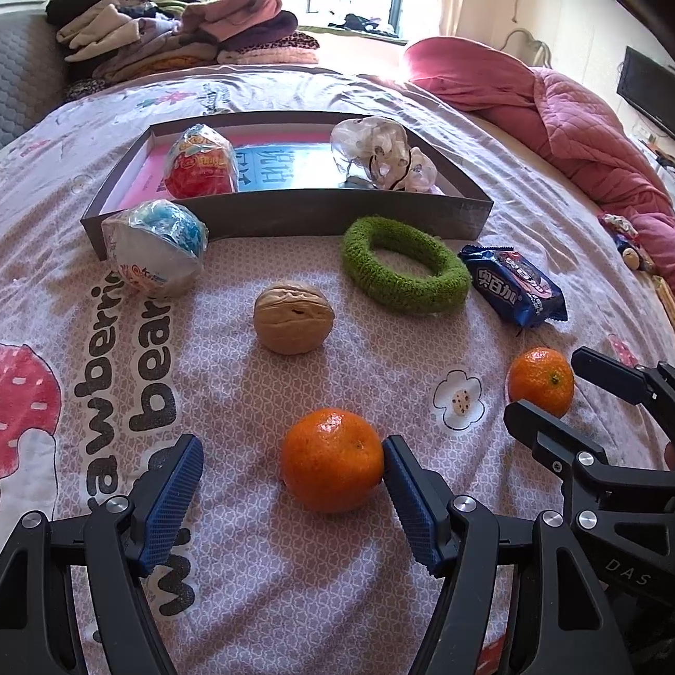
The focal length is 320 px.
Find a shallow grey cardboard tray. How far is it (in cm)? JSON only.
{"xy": [351, 212], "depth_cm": 19.3}
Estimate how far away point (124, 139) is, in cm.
31.4
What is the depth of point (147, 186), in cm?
23.8
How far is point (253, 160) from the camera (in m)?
0.26
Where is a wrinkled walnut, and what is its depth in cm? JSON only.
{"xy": [293, 325], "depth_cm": 13.0}
